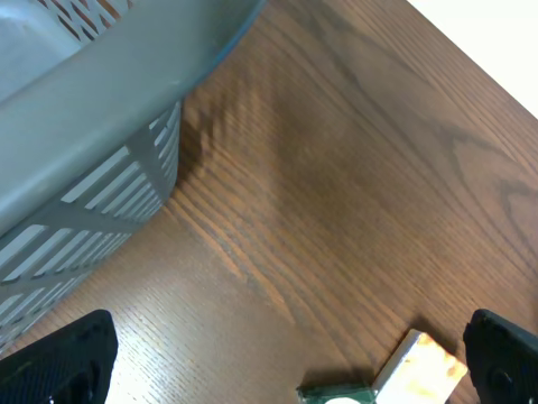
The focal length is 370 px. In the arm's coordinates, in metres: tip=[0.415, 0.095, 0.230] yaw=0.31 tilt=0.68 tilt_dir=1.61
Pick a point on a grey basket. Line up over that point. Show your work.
Grey basket: at (52, 168)
Where the gripper would land: (230, 291)
Gap right in the image ~ -0.055 m
Gap up in the image ~ 0.036 m
Image right, in the arm's axes = (cos(yaw), sin(yaw)) = (cos(0.31), sin(0.31)) = (0.952, 0.305)
Image up, in the arm's axes = (-sin(yaw), cos(yaw)) = (-0.305, 0.952)
Move = gap right * image right + gap up * image up = -0.055 * (0.952, 0.305) + 0.036 * (-0.305, 0.952) = (-0.063, 0.017) m
Target = tip + move = (0.415, 0.095) + (-0.063, 0.017) = (0.352, 0.112) m
Distance to move = sqrt((-0.063)**2 + 0.017**2) = 0.065 m
Lined up before moving (within 0.02 m)? 0.065 >= 0.02, so no
